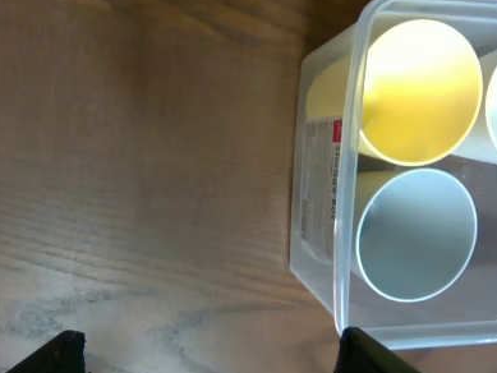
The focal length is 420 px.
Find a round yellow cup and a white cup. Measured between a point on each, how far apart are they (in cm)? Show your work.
Round yellow cup: pixel (422, 79), depth ≈ 25.3 cm
White cup: pixel (413, 216), depth ≈ 27.3 cm
Difference across the image ≈ 8.5 cm
Depth difference = 27.3 - 25.3 = 2.0 cm
Distance = √(difference across the image² + depth difference²) = √(8.5² + 2.0²) = 8.7 cm
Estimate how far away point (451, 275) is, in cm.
24.7
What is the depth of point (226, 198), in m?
0.300
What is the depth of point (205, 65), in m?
0.283
